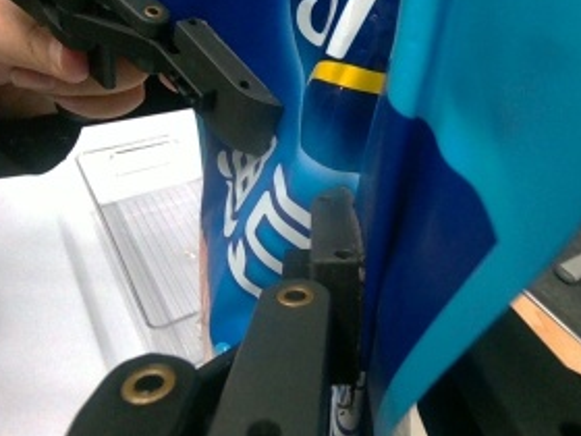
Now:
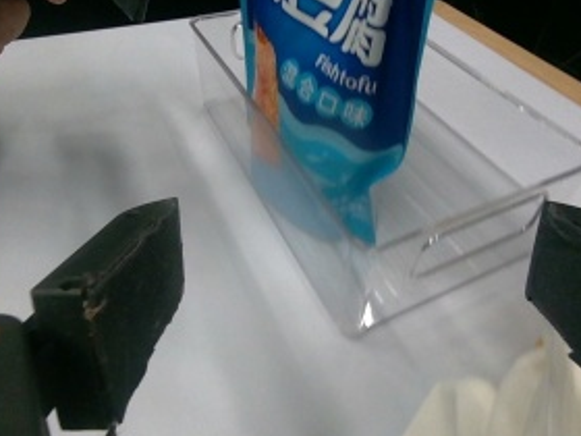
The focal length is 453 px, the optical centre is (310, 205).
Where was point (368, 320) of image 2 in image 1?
hidden
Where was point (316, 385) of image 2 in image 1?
hidden
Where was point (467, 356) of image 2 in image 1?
hidden
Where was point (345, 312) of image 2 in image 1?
hidden
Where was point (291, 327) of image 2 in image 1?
hidden
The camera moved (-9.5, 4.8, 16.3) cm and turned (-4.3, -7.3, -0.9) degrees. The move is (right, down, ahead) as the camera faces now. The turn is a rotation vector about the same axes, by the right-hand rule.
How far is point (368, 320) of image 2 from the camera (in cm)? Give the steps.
Match in image 1: hidden, so can't triangulate
Depth ≈ 24.9 cm
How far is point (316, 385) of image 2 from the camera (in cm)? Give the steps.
Match in image 1: hidden, so can't triangulate
Depth ≈ 22.7 cm
